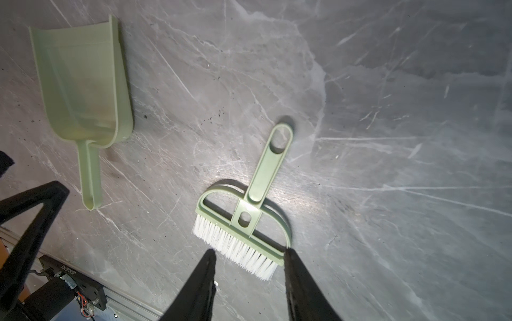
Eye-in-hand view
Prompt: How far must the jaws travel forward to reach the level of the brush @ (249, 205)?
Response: approximately 75 millimeters

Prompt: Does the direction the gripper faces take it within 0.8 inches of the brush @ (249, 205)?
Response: nope

